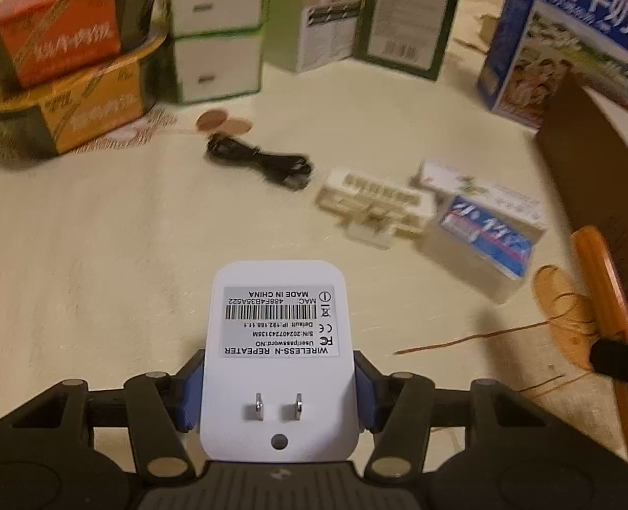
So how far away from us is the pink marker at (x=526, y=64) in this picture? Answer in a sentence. I can't find the pink marker in this picture.
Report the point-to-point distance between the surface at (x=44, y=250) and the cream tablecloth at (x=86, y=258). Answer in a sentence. As the crow flies, the surface at (x=44, y=250) to the cream tablecloth at (x=86, y=258) is 4.2cm.
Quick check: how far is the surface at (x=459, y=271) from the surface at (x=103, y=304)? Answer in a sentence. The surface at (x=103, y=304) lies at a distance from the surface at (x=459, y=271) of about 25.8cm.
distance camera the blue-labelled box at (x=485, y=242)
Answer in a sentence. The distance from the camera to the blue-labelled box at (x=485, y=242) is 26.6cm.
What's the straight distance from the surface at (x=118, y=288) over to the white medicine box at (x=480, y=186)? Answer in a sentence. The straight-line distance between the surface at (x=118, y=288) and the white medicine box at (x=480, y=186) is 30.6cm.
